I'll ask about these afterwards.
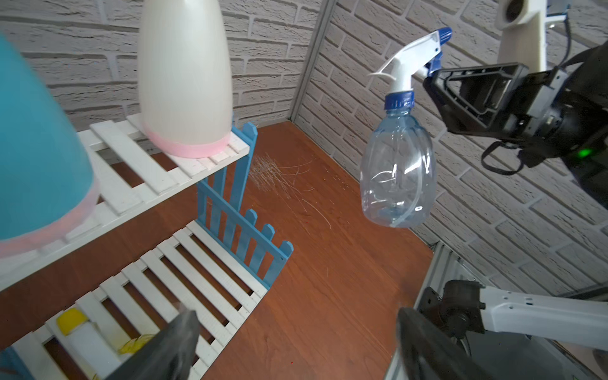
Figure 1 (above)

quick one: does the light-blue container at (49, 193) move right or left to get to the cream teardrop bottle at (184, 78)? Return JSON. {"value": "right"}
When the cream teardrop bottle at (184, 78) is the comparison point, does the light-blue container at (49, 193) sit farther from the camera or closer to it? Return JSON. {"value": "closer"}
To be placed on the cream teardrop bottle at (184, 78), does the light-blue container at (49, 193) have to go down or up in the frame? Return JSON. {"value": "up"}
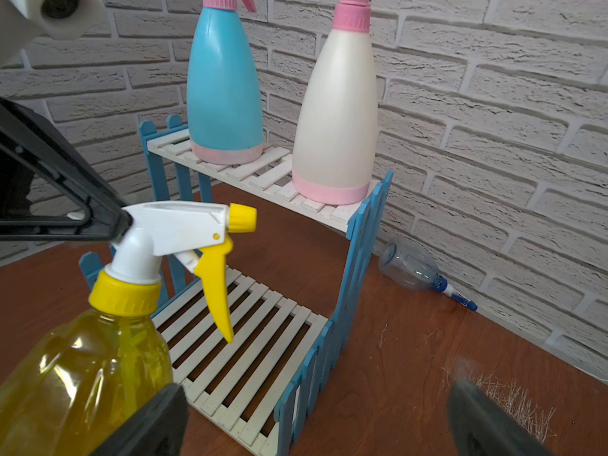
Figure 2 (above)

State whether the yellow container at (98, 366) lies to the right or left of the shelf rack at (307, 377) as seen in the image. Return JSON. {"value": "left"}
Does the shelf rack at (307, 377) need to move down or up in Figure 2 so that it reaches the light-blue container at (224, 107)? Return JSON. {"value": "up"}
